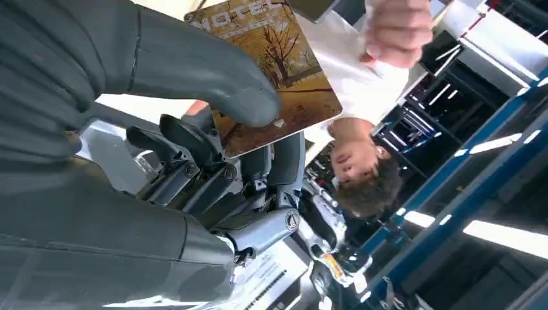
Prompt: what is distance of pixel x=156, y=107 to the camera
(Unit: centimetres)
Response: about 59.3 cm

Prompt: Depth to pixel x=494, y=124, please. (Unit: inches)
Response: about 177.4 in

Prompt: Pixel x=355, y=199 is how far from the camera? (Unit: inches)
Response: about 32.8 in

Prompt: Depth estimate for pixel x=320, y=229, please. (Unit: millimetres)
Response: about 1850 mm

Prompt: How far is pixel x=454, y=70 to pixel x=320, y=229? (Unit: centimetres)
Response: about 471.0 cm

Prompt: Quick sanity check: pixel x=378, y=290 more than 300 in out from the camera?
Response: no

